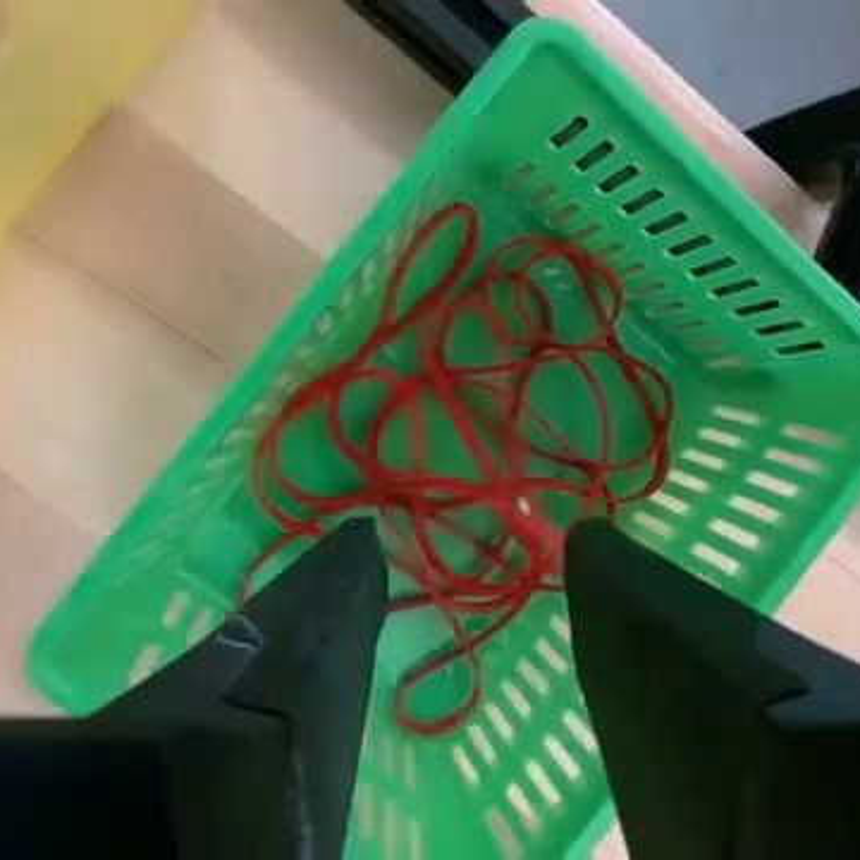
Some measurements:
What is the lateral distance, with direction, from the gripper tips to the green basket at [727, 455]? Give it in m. Just about 0.068 meters right.
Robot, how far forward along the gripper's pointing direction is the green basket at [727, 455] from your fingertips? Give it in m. Close to 0.081 meters.
